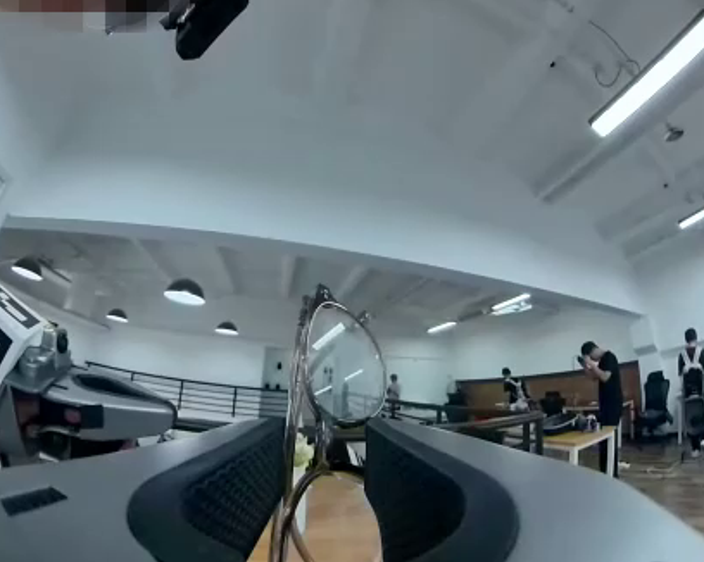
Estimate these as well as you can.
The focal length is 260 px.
- please estimate depth for point (345, 180)
Use meters.
= 2.10
- Depth check: which is nearer the camera, point (133, 368) or point (399, 157)?
= point (399, 157)
- Where along the depth axis is point (451, 269), counting from the camera in meters?
= 2.09
- From the camera's viewpoint, is point (563, 352) closer in than point (335, 235)? Yes or no?
= No.
- Checking: how far is point (335, 235) from point (451, 269) in meters?
= 0.99
- Point (244, 102) is less than 0.88 m from camera, true? Yes or no?
= No.
- Roughly how far is point (399, 157) from point (133, 368) in the actual scene in meters?
= 7.68
